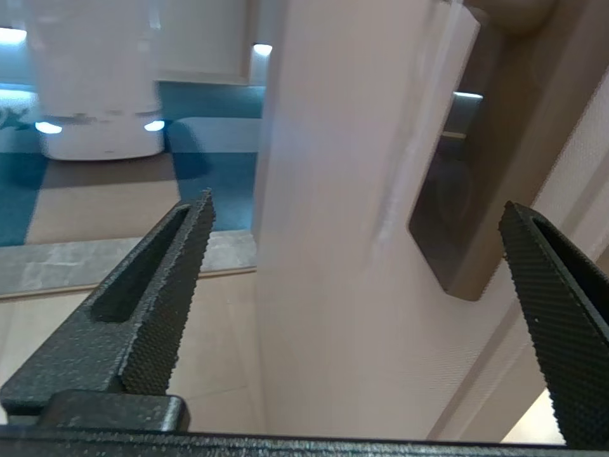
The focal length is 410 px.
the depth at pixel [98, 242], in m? about 1.433m
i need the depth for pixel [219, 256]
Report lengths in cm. about 147.9cm
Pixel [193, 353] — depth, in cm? about 117.2cm
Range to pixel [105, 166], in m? about 1.835m
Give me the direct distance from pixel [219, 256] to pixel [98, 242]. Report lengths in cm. about 40.8cm
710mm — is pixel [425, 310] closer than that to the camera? yes
